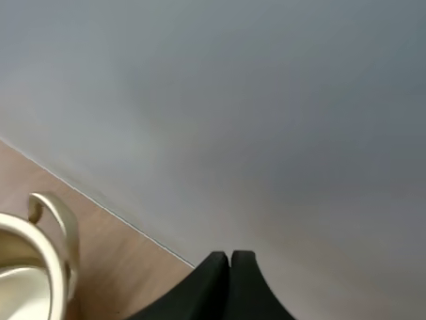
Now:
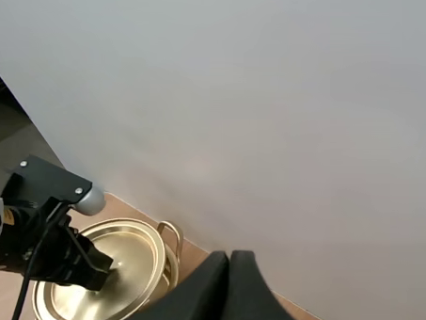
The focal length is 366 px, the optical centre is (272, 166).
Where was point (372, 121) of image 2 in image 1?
out of view
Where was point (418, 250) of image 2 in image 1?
out of view
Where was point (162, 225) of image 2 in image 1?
[33, 201]
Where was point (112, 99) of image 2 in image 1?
out of view
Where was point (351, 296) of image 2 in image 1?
out of view
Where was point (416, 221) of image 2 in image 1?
out of view
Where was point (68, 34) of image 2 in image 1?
out of view
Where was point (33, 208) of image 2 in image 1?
out of view
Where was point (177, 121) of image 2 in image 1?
out of view
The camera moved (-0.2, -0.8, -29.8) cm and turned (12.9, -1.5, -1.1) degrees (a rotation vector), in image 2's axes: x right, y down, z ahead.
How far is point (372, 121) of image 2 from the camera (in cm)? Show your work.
In image 1: out of view, so can't triangulate
Estimated depth ≈ 25.0 cm
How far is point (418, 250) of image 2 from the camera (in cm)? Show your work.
In image 1: out of view, so can't triangulate
Estimated depth ≈ 30.9 cm
